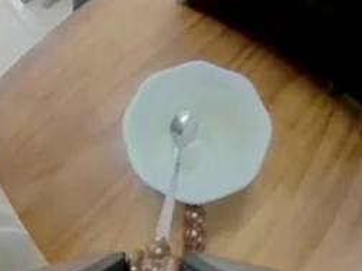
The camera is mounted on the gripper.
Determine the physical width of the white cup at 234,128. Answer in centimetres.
10.2
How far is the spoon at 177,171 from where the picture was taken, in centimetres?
14.4
